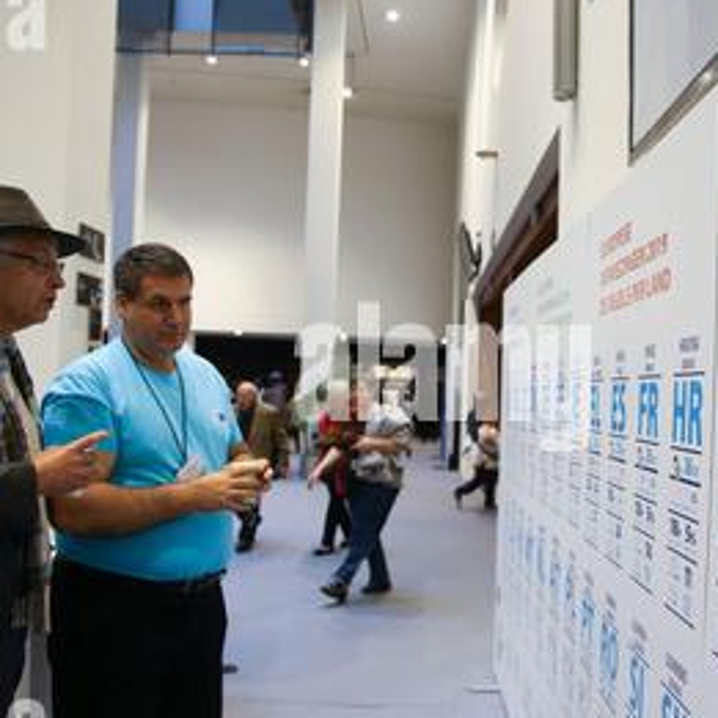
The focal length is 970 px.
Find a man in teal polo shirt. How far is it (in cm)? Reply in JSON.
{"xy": [144, 543], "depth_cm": 213.9}
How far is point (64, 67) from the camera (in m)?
3.025
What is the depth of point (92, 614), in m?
2.135
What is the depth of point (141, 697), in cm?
218.0
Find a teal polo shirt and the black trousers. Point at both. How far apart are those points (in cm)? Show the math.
Teal polo shirt: at (147, 455), depth ≈ 216.4 cm
Black trousers: at (136, 680), depth ≈ 216.8 cm
Offset in the image plane ≈ 50.5 cm
Depth offset = 216.8 - 216.4 = 0.4 cm
Distance = √(offset in the image plane² + depth offset²) = √(50.5² + 0.4²) = 50.5 cm
